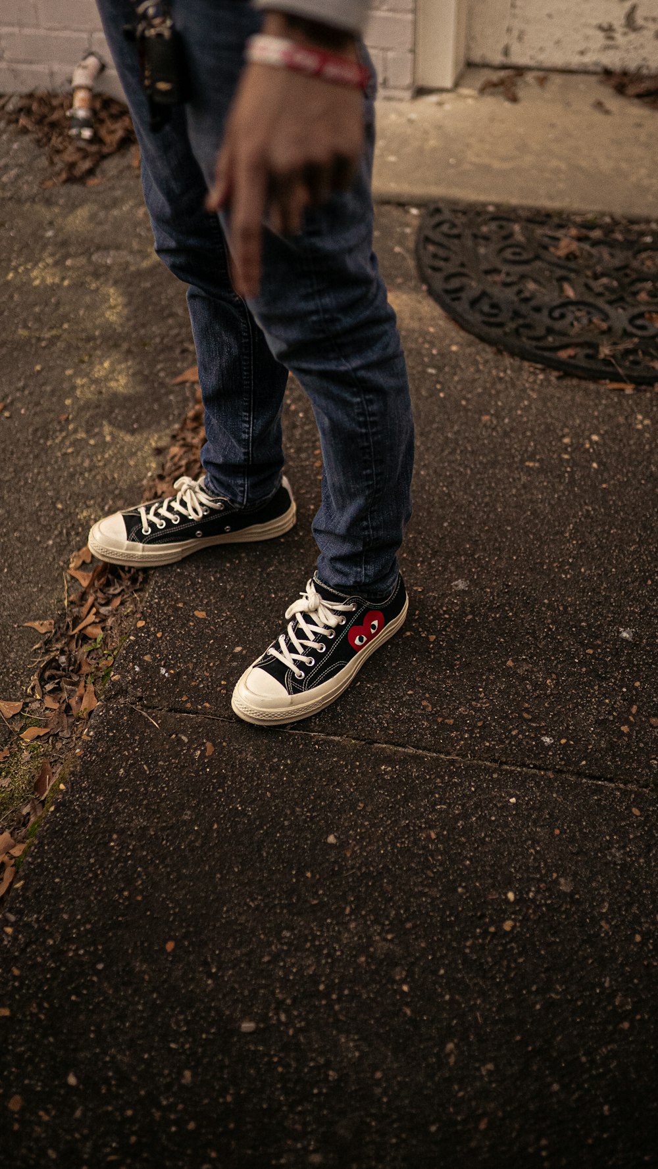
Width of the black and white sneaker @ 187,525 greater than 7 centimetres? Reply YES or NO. YES
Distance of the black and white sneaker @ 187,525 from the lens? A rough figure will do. 1.34 metres
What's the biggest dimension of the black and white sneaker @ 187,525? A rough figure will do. 0.27 metres
